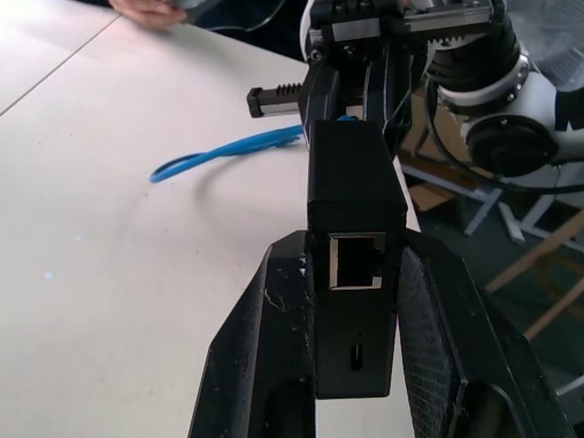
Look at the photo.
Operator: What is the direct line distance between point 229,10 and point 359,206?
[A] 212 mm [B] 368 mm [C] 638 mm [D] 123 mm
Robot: [C] 638 mm
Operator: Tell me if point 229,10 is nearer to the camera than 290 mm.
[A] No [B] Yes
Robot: [A] No
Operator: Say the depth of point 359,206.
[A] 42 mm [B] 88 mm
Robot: [B] 88 mm
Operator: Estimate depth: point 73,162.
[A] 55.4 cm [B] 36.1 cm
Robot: [B] 36.1 cm
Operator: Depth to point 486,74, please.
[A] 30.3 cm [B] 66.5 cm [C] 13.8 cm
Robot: [A] 30.3 cm
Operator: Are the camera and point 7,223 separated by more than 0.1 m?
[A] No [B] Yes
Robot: [B] Yes
